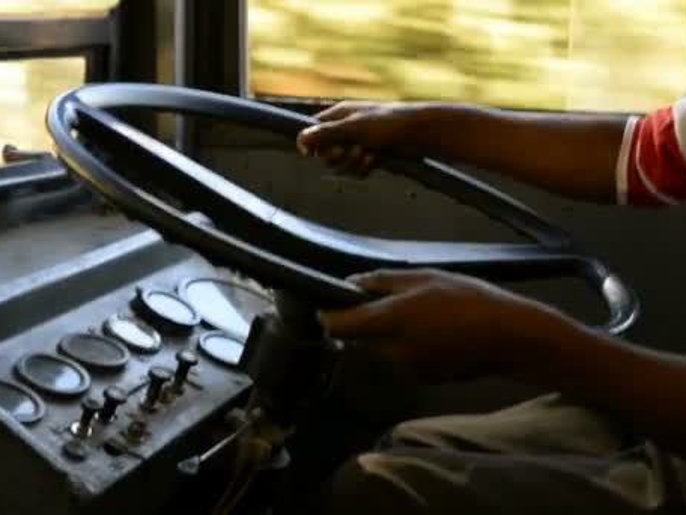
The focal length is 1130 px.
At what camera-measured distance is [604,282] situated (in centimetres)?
122

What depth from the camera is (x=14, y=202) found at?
181cm

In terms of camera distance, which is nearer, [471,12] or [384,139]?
[384,139]

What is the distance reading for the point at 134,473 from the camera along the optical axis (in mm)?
1154

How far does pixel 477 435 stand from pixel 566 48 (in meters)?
0.85

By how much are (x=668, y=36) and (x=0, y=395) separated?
112 cm

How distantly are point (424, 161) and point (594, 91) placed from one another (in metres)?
0.58

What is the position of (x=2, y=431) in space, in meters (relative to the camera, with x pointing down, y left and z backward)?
(0.17, 0.34, -1.13)

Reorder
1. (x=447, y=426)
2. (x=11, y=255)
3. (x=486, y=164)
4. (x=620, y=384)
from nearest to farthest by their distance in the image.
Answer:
(x=620, y=384) → (x=447, y=426) → (x=486, y=164) → (x=11, y=255)

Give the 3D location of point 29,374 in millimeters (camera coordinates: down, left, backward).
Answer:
(130, 350, -1258)

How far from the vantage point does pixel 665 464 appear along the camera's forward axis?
1.03 m

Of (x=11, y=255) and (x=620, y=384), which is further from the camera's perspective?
(x=11, y=255)

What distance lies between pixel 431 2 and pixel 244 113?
0.62 m

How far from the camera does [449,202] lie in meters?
1.86

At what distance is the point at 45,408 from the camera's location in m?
1.21

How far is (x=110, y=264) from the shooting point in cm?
150

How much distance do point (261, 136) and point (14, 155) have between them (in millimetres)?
414

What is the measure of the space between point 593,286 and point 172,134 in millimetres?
932

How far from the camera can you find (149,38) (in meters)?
1.97

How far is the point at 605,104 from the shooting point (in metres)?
1.80

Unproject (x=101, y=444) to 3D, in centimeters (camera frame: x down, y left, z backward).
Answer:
(19, 25, -117)

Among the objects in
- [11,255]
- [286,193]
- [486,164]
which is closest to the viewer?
[486,164]
